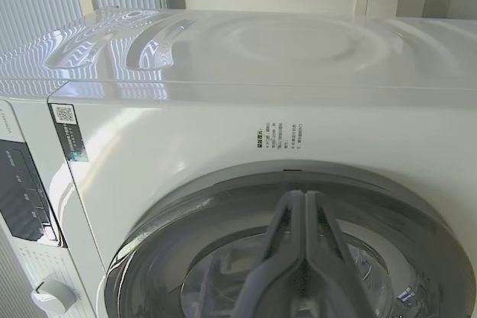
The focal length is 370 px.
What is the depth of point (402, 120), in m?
0.365
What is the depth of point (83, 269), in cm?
47.0
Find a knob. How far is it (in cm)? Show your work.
Position in the image: (54, 297)
Endpoints: (40, 283), (66, 310)
Size in pixels = sqrt((66 - 40)**2 + (310 - 283)**2) = 37 px
True size ~ 5.0 cm
Distance = focal length * true size / size in pixels = 370 * 5.0 / 37 = 50.0 cm
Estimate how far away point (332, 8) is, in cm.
109.3
